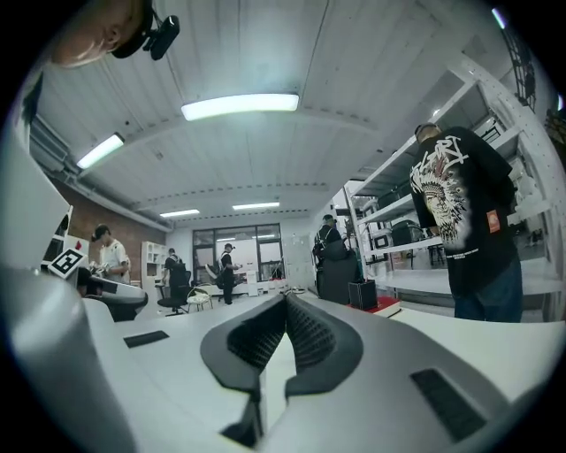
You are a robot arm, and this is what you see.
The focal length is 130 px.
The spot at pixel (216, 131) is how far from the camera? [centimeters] 166.2 cm.
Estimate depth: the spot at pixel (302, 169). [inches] 114.7 in.
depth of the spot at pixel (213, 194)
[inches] 130.5 in.
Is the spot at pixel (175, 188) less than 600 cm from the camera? Yes.
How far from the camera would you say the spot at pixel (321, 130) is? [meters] 1.897 m.
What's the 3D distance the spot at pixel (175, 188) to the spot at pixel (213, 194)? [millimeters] 1013 mm.
